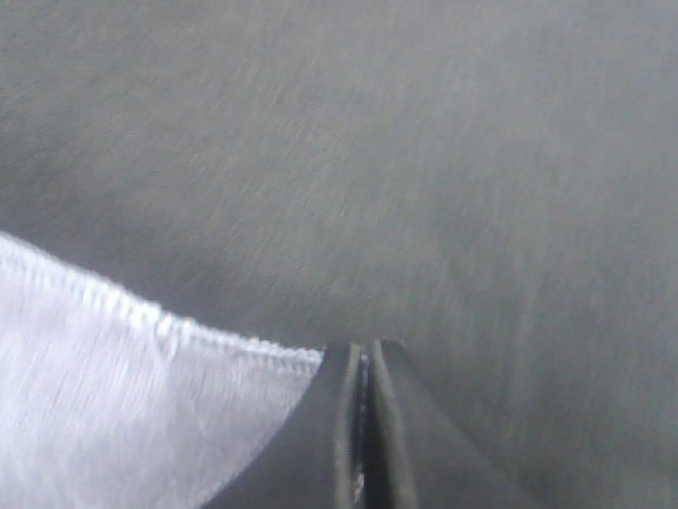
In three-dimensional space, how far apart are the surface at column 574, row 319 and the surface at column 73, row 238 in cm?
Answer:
Approximately 21.8cm.
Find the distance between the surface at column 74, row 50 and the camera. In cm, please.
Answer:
Approximately 27.2cm.
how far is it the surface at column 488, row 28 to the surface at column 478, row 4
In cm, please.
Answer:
Approximately 1.9cm.
